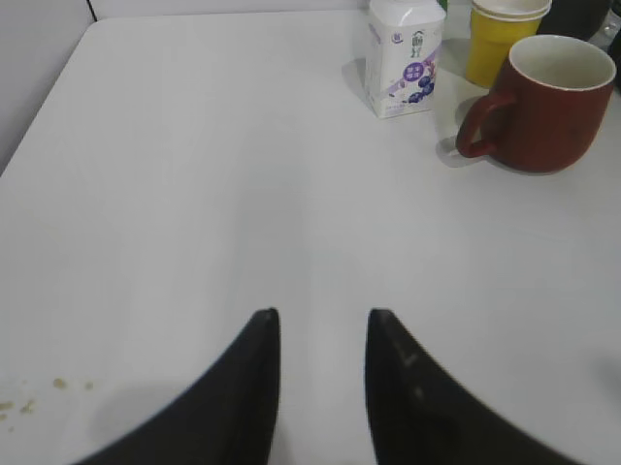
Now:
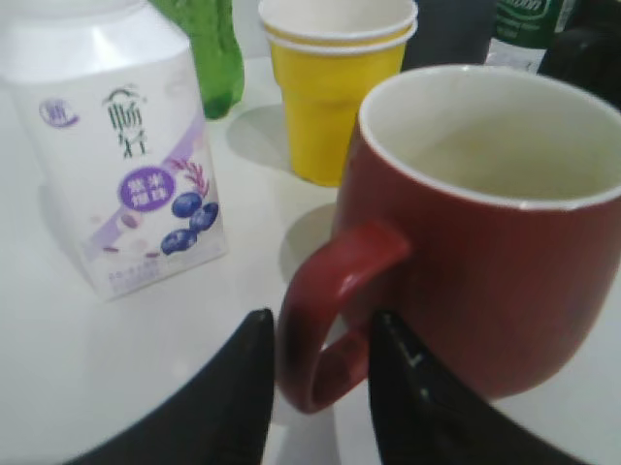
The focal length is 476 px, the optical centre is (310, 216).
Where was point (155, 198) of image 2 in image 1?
[415, 76]
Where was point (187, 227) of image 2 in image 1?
[421, 91]
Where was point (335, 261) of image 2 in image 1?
[489, 99]
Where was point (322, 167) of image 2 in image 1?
[483, 76]
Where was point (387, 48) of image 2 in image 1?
[531, 20]
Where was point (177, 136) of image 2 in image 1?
[431, 51]
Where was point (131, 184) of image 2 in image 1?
[409, 68]
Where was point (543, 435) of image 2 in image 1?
[553, 185]
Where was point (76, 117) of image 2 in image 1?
[402, 40]
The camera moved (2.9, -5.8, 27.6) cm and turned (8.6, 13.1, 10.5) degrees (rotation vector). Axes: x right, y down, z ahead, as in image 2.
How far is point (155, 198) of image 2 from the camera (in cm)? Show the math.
In image 1: (415, 76)
Lens distortion: small
With the camera's turn undone = (415, 76) rotated by (-8.6, -13.1, -10.5) degrees = (284, 146)
Shift in x = 284 - 155 = 129 px
Pixels from centre = 284 - 310 = -26 px
Depth = (focal length · move right - pixels from centre · move ahead) / shift = (476 · 2.9 - (-26) · 27.6) / 129 = (1380.4 - (-717.6)) / 129 = 2098 / 129 = 16.3 cm
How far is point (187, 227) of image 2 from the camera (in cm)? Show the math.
In image 1: (421, 91)
Lens distortion: small
With the camera's turn undone = (421, 91) rotated by (-8.6, -13.1, -10.5) degrees = (292, 159)
Shift in x = 292 - 187 = 105 px
Pixels from centre = 292 - 310 = -18 px
Depth = (focal length · move right - pixels from centre · move ahead) / shift = (476 · 2.9 - (-18) · 27.6) / 105 = (1380.4 - (-496.8)) / 105 = 1877.2 / 105 = 17.9 cm
